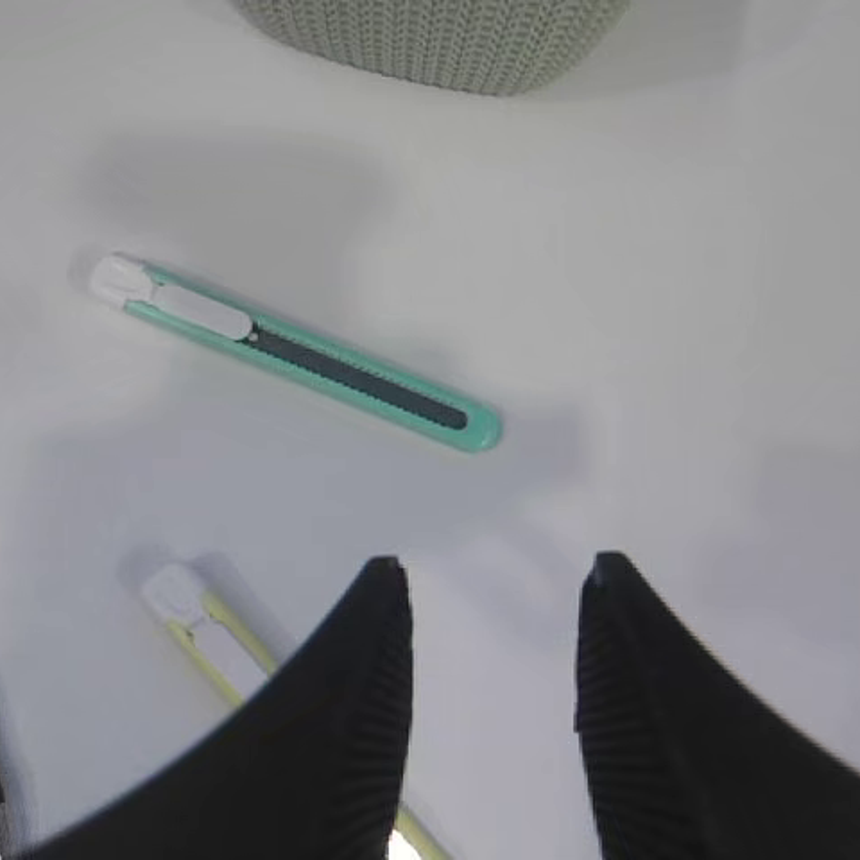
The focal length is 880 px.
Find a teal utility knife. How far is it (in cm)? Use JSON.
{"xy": [151, 294], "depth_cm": 26.1}
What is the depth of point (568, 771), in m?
0.255
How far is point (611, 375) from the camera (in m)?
0.289
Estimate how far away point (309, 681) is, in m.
0.085
